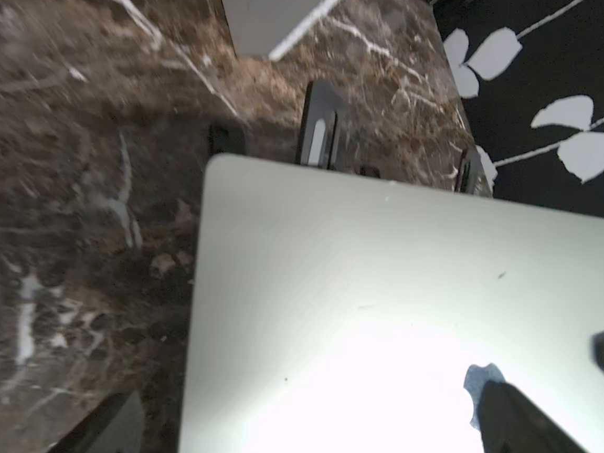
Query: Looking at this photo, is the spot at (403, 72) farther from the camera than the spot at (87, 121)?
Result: yes
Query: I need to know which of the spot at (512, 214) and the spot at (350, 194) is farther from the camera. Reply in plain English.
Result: For the spot at (512, 214) versus the spot at (350, 194), the deeper object is the spot at (512, 214).
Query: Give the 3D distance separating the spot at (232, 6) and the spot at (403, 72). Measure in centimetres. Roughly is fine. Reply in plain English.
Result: The spot at (232, 6) and the spot at (403, 72) sit about 31 cm from each other.
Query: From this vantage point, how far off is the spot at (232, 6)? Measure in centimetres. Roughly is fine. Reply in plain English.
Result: The spot at (232, 6) has a depth from the camera of 29 cm.
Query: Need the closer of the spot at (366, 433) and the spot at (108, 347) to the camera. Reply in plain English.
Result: Comparing the spot at (366, 433) with the spot at (108, 347), the nearer to the camera is the spot at (366, 433).
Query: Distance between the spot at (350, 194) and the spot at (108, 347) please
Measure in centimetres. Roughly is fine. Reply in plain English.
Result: A string stretched from the spot at (350, 194) to the spot at (108, 347) would measure 15 cm.
